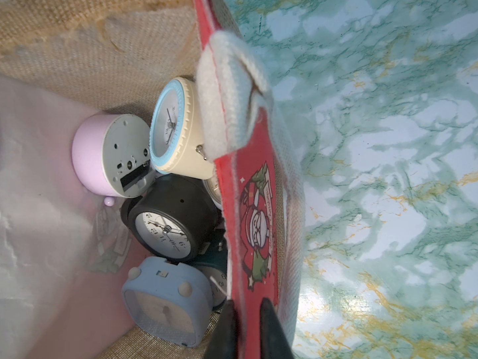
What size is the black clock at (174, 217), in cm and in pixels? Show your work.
Actual span ≈ 9.2 cm
Opposite edges: (140, 243), (208, 194)
Apparent span = √((208 − 140)² + (243 − 194)²) = 84 px
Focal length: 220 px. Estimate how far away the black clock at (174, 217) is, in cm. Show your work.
Depth = focal length × actual span / apparent span = 220 × 9.2 / 84 = 24.1 cm
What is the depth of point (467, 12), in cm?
26.0
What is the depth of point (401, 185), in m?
0.271
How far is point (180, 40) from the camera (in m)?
0.139
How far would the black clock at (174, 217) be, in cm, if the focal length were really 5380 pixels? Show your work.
Depth = focal length × actual span / apparent span = 5380 × 9.2 / 84 = 589.2 cm
